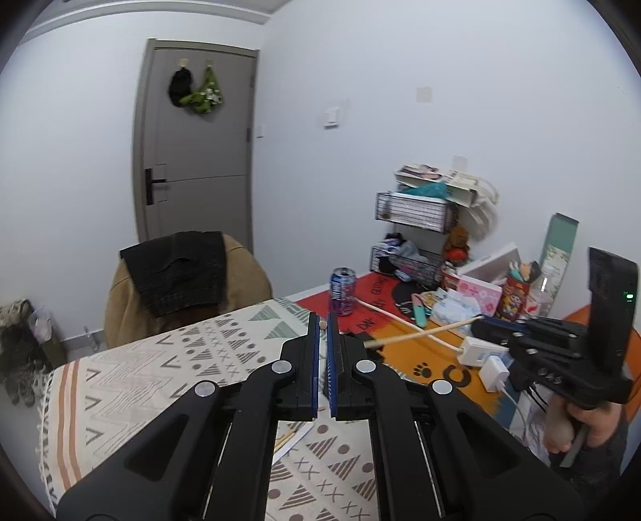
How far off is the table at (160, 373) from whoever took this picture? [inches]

14.1

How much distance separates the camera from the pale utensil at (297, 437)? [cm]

28.7

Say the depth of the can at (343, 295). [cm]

59.2

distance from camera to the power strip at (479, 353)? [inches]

15.2

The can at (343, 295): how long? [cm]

12.4

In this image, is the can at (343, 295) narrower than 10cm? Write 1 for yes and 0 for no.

1

